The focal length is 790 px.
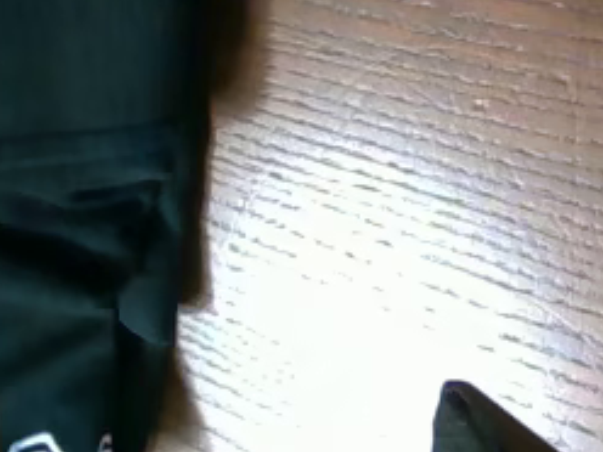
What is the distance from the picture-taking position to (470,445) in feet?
0.286

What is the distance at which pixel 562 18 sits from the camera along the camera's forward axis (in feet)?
0.534

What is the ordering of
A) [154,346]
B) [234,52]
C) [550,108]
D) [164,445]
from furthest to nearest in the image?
[164,445] → [154,346] → [234,52] → [550,108]

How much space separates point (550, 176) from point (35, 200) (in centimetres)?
11.7

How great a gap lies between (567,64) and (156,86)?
8.8 centimetres

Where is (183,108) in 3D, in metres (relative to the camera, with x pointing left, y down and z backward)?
(0.028, -0.028, -0.184)

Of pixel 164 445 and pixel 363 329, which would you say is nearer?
pixel 363 329

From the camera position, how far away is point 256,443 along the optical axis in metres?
0.224

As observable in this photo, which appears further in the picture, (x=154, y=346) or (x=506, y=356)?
(x=154, y=346)

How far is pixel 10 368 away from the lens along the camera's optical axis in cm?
19.9

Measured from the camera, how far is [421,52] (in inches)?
6.90

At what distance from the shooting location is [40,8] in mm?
172

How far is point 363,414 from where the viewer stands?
0.208 m

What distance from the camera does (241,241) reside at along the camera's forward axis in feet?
0.679

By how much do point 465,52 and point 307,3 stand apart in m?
0.038

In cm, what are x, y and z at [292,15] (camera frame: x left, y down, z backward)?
(0.2, -5.0, -18.4)

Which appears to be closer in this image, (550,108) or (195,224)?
(550,108)

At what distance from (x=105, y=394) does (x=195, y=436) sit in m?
0.035

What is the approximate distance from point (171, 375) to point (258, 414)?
0.028 metres

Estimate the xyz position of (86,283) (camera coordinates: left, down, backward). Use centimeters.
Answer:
(5.4, 1.4, -19.4)

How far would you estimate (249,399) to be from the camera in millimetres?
220

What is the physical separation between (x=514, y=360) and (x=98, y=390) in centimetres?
10.3

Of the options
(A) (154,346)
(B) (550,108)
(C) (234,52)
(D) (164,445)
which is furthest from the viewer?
(D) (164,445)
